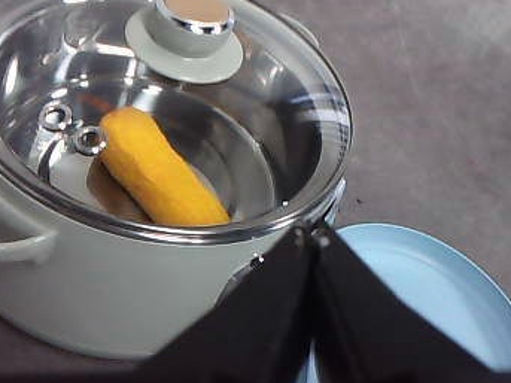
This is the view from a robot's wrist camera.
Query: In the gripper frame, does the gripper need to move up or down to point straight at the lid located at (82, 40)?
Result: down
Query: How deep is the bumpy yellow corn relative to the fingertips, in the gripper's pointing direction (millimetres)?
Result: around 282mm
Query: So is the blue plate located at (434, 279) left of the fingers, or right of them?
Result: right
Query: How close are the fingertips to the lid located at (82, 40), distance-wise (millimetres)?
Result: around 380mm
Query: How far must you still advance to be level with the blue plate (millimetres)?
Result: around 348mm
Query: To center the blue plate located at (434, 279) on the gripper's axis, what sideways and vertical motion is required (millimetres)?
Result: right 100mm, down 252mm
